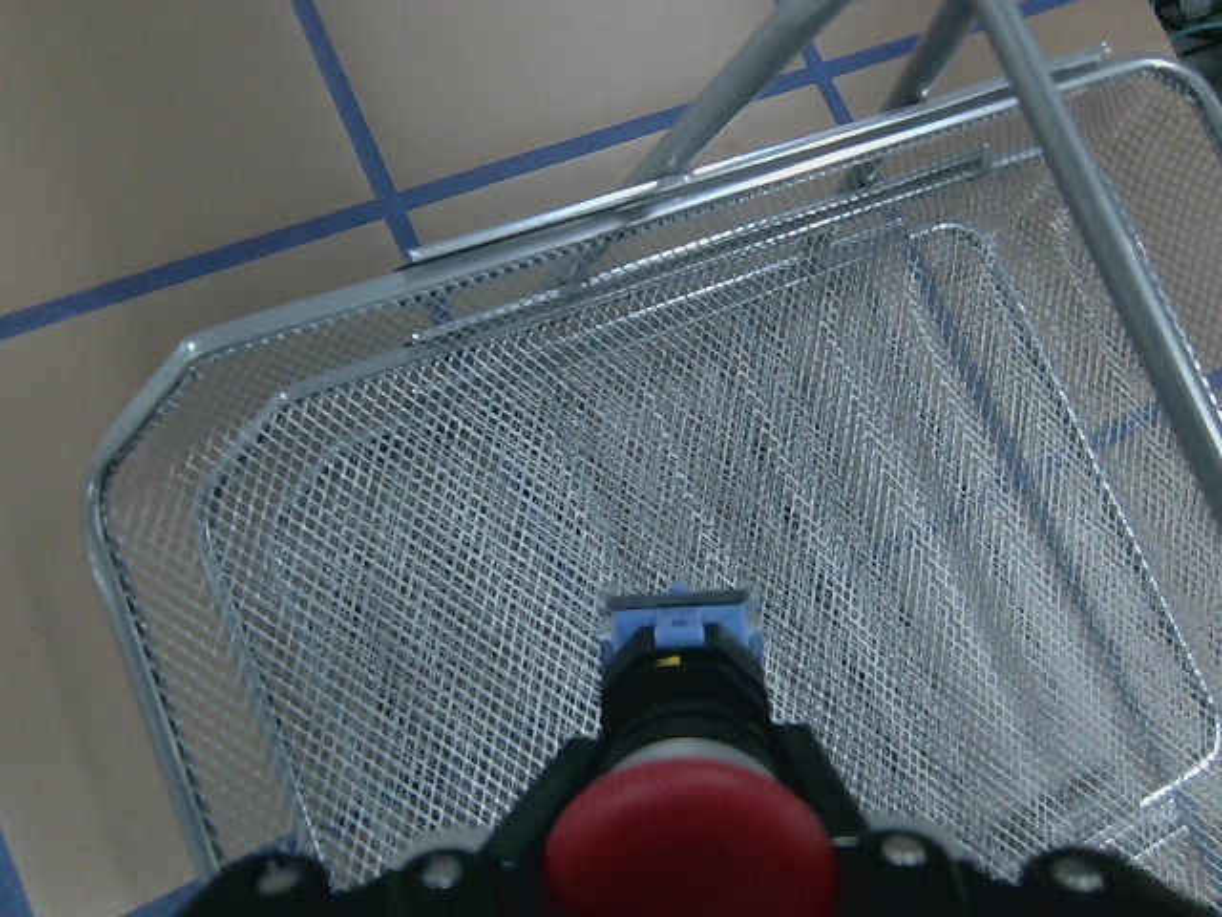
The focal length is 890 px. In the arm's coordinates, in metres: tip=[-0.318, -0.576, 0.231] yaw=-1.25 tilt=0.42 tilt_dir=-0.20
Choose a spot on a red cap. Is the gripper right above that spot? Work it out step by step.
Red cap: pixel (694, 835)
Going straight down, the gripper lands at: (680, 778)
Gap right in the picture ≈ -0.010 m
Gap up in the picture ≈ -0.003 m
Picture right, in the arm's axes = (cos(yaw), sin(yaw)) = (cos(-1.25), sin(-1.25)) = (0.315, -0.949)
Picture up, in the arm's axes = (-sin(yaw), cos(yaw)) = (0.949, 0.315)
Move = gap right · picture right + gap up · picture up = -0.010 · (0.315, -0.949) + (-0.003) · (0.949, 0.315) = (-0.006, 0.009) m
New position = tip + move = (-0.318, -0.576) + (-0.006, 0.009) = (-0.324, -0.567) m
Length of the move = √((-0.006)² + 0.009²) = 0.011 m
Lined up (within 0.02 m)? 0.011 < 0.02, so yes
